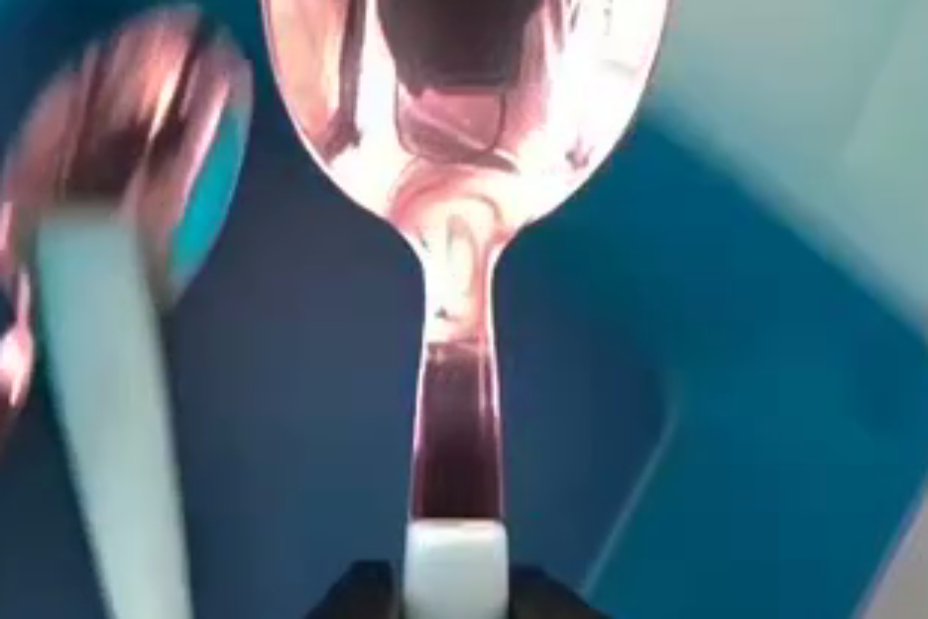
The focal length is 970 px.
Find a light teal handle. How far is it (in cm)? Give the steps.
Pixel: (102, 358)
Edge pixels: (79, 489), (176, 474)
Size in the image = √((176 − 79)² + (489 − 474)²) = 98 px
True size ≈ 1.8 cm
Depth = focal length × true size ÷ size in the image = 970 × 1.8 ÷ 98 = 17.8 cm
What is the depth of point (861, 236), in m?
0.232
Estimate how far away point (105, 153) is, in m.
0.171
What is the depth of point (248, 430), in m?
0.198
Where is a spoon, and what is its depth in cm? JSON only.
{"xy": [168, 159], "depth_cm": 17.5}
